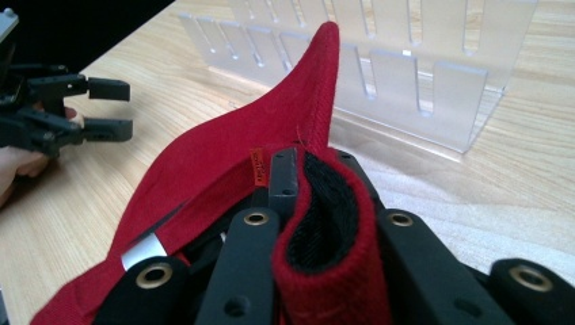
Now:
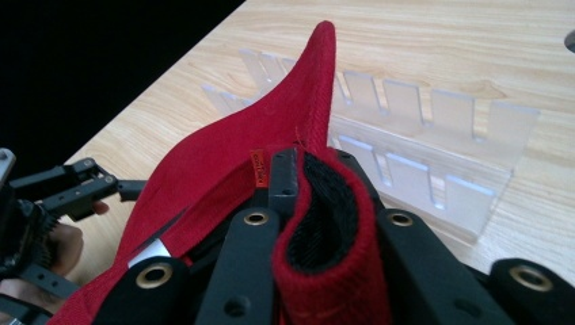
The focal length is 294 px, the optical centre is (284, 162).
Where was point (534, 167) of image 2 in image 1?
[526, 86]
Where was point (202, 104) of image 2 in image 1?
[181, 50]
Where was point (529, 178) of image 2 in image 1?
[520, 96]
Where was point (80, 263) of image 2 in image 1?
[37, 201]
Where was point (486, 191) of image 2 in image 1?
[478, 72]
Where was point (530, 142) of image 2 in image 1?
[523, 65]
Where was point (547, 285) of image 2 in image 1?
on the gripper
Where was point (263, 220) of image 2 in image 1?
on the gripper
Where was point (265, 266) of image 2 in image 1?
on the gripper
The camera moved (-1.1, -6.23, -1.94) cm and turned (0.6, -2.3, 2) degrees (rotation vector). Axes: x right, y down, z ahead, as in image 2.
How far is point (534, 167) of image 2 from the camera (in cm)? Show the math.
In image 1: (526, 86)
Lens distortion: small
Without the rotation = (526, 86) rotated by (-0.6, 2.3, -2) degrees = (543, 78)
Shift in y = 78 - 167 = -89 px
Pixels from centre = 78 - 162 = -84 px
Depth = (focal length * move down - pixels from centre * move ahead) / shift = (294 * (-6.23) - (-84) * (-1.94)) / (-89) = (-1831.62 - 162.96) / (-89) = -1994.58 / (-89) = 22.4 cm
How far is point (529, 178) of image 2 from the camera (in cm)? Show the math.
In image 1: (520, 96)
Lens distortion: small
Without the rotation = (520, 96) rotated by (-0.6, 2.3, -2) degrees = (537, 88)
Shift in y = 88 - 178 = -90 px
Pixels from centre = 88 - 162 = -74 px
Depth = (focal length * move down - pixels from centre * move ahead) / shift = (294 * (-6.23) - (-74) * (-1.94)) / (-90) = (-1831.62 - 143.56) / (-90) = -1975.18 / (-90) = 21.9 cm
